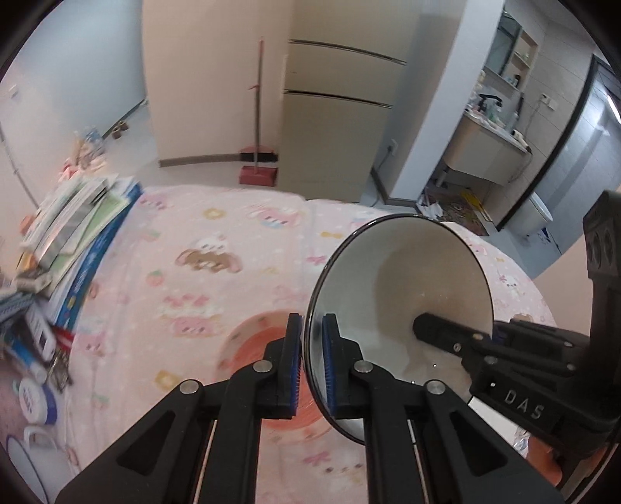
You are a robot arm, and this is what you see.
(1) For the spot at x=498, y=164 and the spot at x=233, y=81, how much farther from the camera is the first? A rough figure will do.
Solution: 8 inches
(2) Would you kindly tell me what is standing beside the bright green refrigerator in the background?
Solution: The tall, refrigerator-like unit is actually beige rather than bright green, and a red dustpan with a long handle stands beside it.
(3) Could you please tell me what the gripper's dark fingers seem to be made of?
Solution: They seem to be made of black plastic, with metal screws.
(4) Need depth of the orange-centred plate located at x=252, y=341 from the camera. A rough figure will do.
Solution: 8 inches
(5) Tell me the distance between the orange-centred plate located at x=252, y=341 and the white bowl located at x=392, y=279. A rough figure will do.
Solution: 6 inches
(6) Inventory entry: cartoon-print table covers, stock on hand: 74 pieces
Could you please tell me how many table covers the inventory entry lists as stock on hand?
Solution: 74 pieces
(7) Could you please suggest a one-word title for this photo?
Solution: Grasping
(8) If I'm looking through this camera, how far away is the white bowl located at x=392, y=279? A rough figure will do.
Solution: 6 inches
